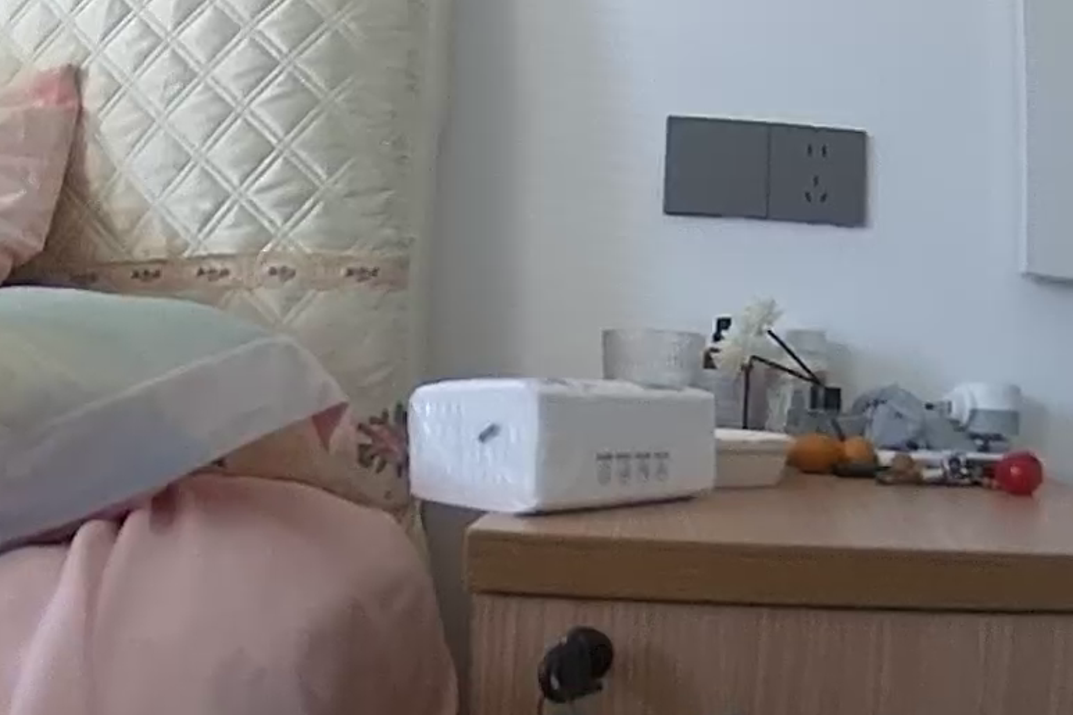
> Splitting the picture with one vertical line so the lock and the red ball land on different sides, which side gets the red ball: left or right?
Right
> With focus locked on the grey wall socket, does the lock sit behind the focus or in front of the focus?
In front of the focus
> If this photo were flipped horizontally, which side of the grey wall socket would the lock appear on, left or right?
Right
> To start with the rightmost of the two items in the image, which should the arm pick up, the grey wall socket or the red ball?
The red ball
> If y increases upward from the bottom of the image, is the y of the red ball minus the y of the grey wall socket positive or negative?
Negative
